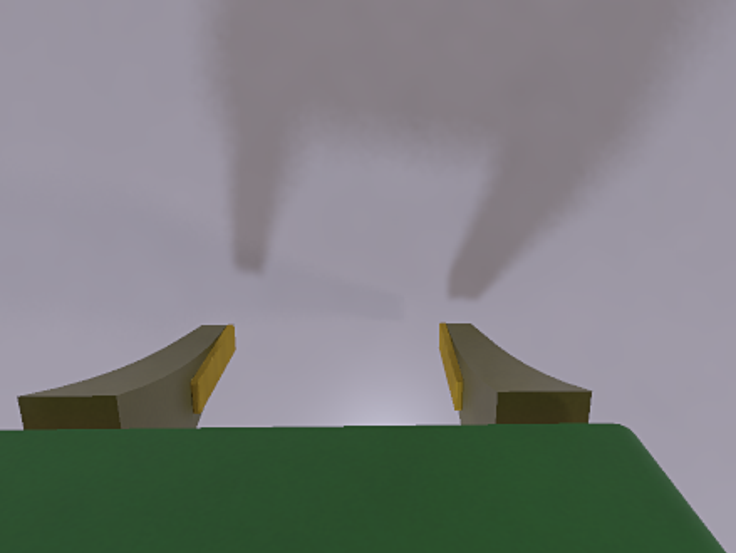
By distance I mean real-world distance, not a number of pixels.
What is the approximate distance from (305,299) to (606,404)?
91 mm

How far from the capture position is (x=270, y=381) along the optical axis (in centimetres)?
17.4

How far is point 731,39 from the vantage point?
134 mm

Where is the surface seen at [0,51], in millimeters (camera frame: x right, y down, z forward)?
(-101, -62, 161)

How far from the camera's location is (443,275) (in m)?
0.159

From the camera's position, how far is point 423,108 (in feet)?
0.487

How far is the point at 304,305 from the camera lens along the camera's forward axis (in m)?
0.167

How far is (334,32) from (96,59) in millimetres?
66

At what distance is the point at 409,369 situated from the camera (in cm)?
16.7

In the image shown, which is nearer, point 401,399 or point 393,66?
point 393,66

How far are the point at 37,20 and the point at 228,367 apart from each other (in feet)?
0.357

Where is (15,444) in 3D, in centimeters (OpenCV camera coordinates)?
(-4.5, 2.2, 7.6)

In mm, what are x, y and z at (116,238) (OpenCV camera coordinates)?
(-73, -11, 170)

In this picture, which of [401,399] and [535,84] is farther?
[401,399]

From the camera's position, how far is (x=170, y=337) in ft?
0.575

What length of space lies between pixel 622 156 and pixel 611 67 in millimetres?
22

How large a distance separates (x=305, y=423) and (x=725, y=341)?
121 mm

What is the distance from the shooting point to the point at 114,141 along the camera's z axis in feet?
0.534

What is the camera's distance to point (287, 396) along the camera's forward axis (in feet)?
0.573

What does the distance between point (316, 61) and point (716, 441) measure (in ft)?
0.501
